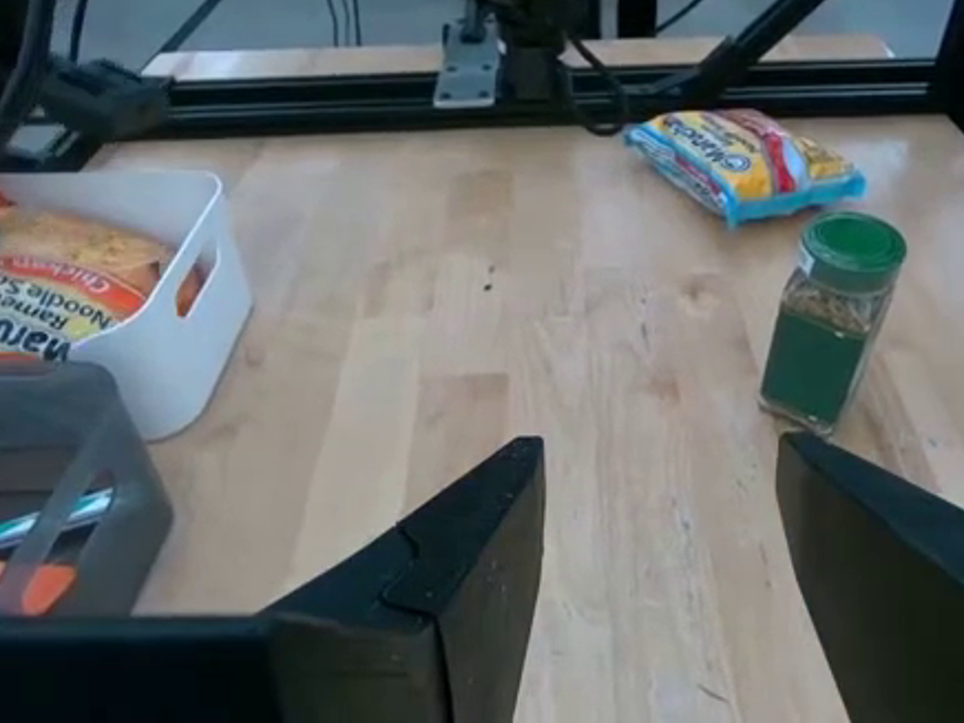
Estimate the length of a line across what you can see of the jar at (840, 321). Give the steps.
Real size: about 4.4 cm
Edges: (780, 302), (877, 334)
Apparent size = sqrt((877 - 780)^2 + (334 - 302)^2) = 102 px
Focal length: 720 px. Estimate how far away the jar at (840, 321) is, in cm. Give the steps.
Distance = focal length * real size / apparent size = 720 * 4.4 / 102 = 31.1 cm
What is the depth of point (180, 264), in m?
0.348
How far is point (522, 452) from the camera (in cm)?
9.9
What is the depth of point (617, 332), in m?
0.423
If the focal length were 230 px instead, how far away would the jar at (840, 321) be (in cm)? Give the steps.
Distance = focal length * real size / apparent size = 230 * 4.4 / 102 = 9.9 cm
